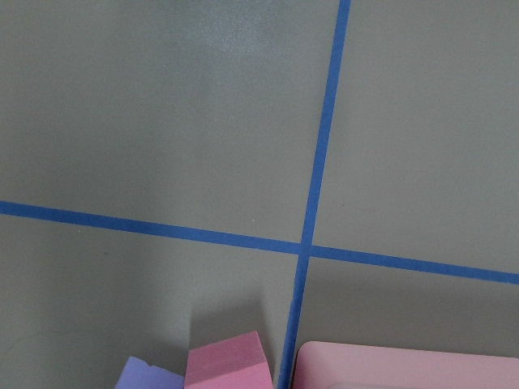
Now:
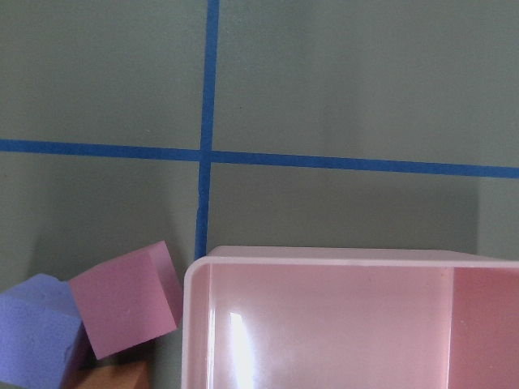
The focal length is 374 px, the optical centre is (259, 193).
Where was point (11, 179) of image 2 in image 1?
[111, 257]
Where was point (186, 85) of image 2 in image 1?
[294, 179]
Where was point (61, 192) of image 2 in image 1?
[160, 274]
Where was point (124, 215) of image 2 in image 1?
[220, 302]
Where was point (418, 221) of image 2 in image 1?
[493, 327]
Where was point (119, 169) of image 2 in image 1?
[221, 256]
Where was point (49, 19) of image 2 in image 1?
[169, 99]
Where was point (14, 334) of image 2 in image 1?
out of view
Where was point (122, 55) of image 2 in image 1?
[237, 143]
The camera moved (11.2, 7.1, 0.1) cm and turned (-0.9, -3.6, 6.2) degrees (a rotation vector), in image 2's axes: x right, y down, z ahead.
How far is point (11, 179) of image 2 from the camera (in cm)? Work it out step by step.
Match in image 1: (111, 257)
Lens distortion: small
Corrected for the turn = (111, 257) rotated by (0.9, 3.6, -6.2) degrees = (145, 264)
Parallax in x = 145 - 11 = 134 px
Pixels from centre = 145 - 259 = -114 px
Depth = (focal length * move right - pixels from centre * move ahead) / parallax = (374 * 11.2 - (-114) * 0.1) / 134 = (4188.8 - (-11.4)) / 134 = 4200.2 / 134 = 31.3 cm
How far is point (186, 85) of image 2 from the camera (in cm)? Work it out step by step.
Match in image 1: (294, 179)
Lens distortion: small
Corrected for the turn = (294, 179) rotated by (0.9, 3.6, -6.2) degrees = (316, 168)
Parallax in x = 316 - 186 = 130 px
Pixels from centre = 316 - 259 = 57 px
Depth = (focal length * move right - pixels from centre * move ahead) / parallax = (374 * 11.2 - 57 * 0.1) / 130 = (4188.8 - 5.7) / 130 = 4183.1 / 130 = 32.2 cm
